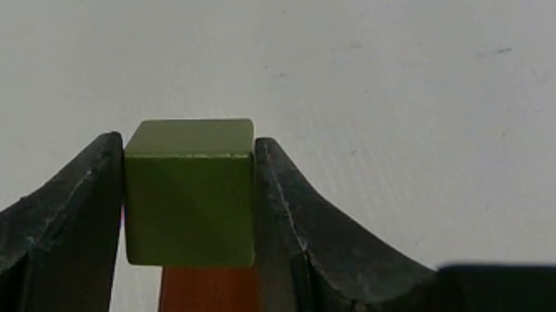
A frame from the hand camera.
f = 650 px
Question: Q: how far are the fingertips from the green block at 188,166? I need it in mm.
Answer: 4 mm from the fingertips.

